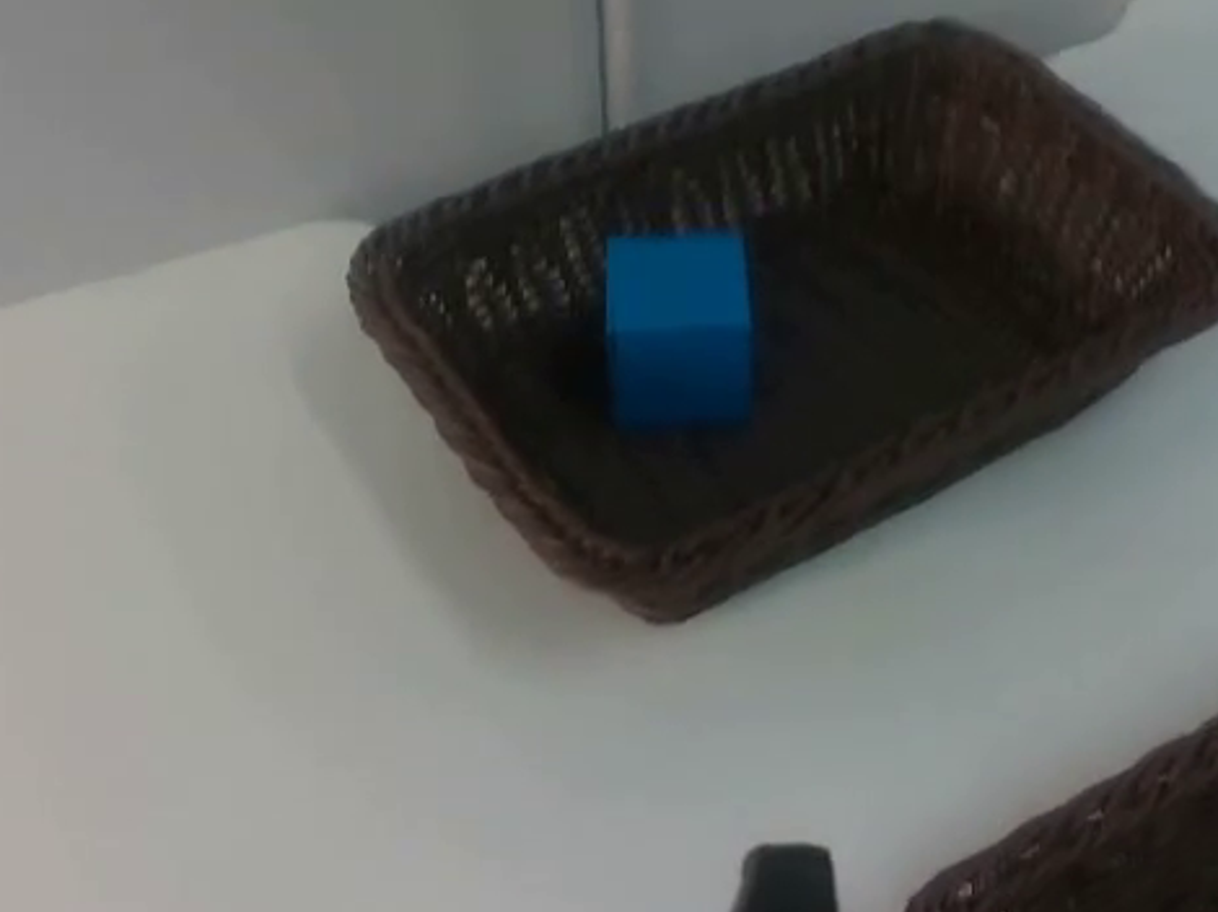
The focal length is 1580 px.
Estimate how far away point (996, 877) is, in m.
0.426
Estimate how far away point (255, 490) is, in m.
0.582
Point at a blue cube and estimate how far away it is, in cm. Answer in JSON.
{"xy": [680, 327], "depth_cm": 54.1}
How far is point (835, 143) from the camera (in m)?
0.649
